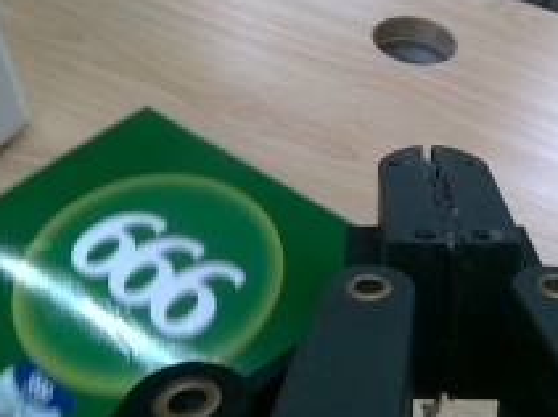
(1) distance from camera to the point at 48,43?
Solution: 31.2 cm
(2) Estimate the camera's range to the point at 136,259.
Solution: 13.0 cm
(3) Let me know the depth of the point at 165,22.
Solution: 32.5 cm
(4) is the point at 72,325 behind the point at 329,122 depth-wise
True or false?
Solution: false
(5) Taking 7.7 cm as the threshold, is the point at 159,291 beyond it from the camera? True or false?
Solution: true
